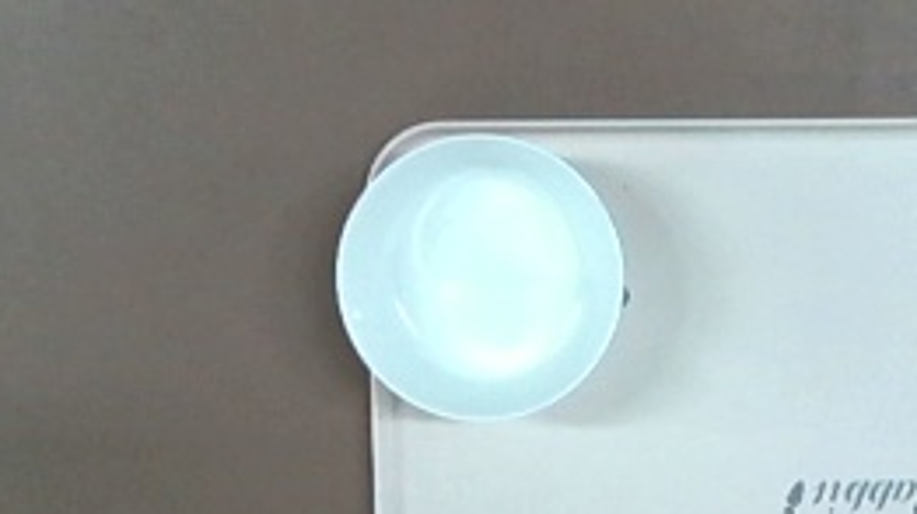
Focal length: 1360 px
Scanning sideways across the image, starting from which edge, left or right, would the beige tray at [838, 337] turn up later?
=> left
Turned upside down by a half turn, would the image show the beige tray at [838, 337] in its right half?
=> no
